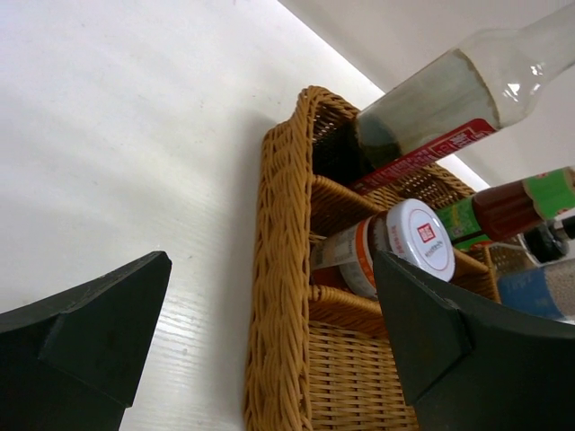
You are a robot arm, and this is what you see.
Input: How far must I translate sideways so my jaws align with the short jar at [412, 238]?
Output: Right: 9.0 cm
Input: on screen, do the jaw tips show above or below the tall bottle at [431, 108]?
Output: Below
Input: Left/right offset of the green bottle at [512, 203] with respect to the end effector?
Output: Right: 21.4 cm
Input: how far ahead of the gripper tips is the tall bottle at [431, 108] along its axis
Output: Around 12.2 cm
